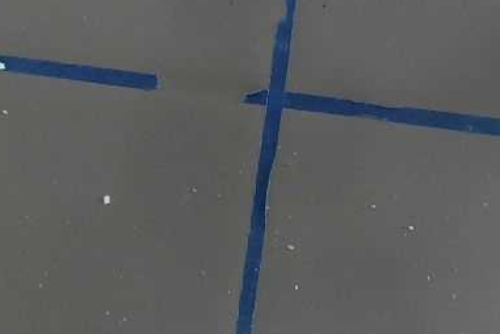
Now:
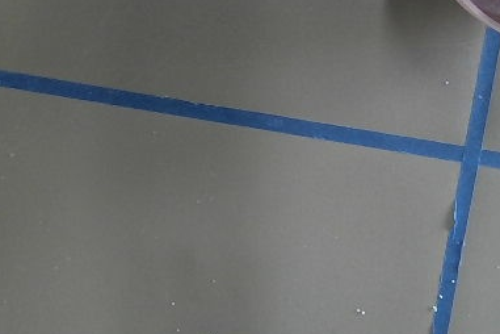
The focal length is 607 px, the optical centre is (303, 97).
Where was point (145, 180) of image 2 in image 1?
out of view
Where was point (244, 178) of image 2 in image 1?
out of view
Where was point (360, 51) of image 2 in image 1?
out of view
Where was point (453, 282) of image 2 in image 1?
out of view
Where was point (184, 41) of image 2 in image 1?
out of view
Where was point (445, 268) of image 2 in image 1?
out of view
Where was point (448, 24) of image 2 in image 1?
out of view
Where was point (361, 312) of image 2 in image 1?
out of view
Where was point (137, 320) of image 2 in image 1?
out of view
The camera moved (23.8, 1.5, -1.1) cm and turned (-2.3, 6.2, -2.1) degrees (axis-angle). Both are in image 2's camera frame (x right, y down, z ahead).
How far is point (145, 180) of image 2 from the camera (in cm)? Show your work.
Same point in image 1: out of view, so can't triangulate
Depth: about 36.4 cm
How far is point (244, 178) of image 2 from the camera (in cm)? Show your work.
Same point in image 1: out of view, so can't triangulate
Depth: about 36.4 cm
